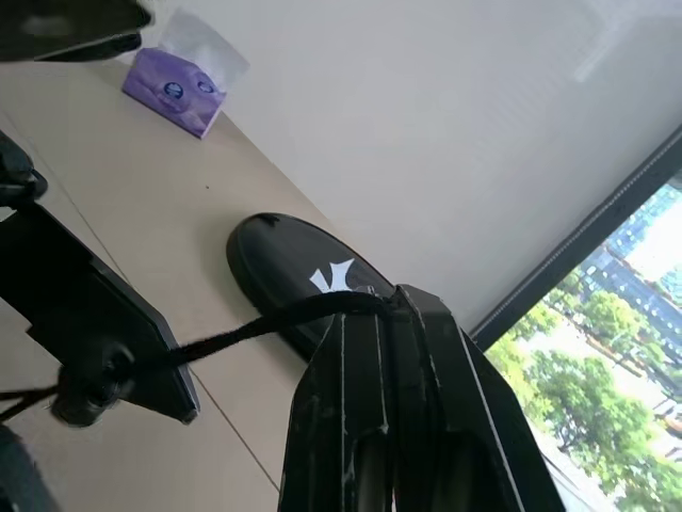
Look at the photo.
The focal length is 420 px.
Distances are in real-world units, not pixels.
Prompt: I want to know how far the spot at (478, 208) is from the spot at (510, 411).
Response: about 86.3 cm

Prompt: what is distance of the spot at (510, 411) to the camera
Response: about 6.2 cm

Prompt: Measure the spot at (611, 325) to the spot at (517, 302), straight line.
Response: about 35.3 cm

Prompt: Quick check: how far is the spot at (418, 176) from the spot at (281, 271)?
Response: about 52.9 cm

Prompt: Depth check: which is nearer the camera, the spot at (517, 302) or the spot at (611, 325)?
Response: the spot at (517, 302)

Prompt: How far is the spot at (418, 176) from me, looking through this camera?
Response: about 83.4 cm

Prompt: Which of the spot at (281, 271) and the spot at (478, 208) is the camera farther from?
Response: the spot at (478, 208)

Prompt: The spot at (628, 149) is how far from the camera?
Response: about 86.9 cm

